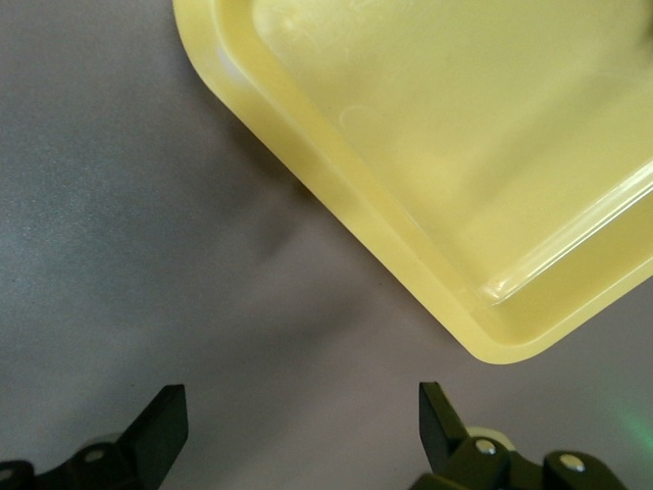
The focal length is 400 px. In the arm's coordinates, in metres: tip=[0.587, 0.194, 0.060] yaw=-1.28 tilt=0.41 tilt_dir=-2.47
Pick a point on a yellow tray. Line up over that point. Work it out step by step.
Yellow tray: pixel (474, 135)
Where the gripper would land: (289, 301)
Gap right in the picture ≈ 0.095 m
Gap up in the picture ≈ 0.086 m
Picture right, in the arm's axes = (cos(yaw), sin(yaw)) = (cos(-1.28), sin(-1.28)) = (0.287, -0.958)
Picture up, in the arm's axes = (-sin(yaw), cos(yaw)) = (0.958, 0.287)
Move = gap right × picture right + gap up × picture up = 0.095 × (0.287, -0.958) + 0.086 × (0.958, 0.287) = (0.110, -0.066) m
Target = tip + move = (0.587, 0.194) + (0.110, -0.066) = (0.697, 0.128) m
Length of the move = √(0.110² + (-0.066)²) = 0.128 m
Lined up before the move (within 0.02 m)? 0.128 ≥ 0.02, so no
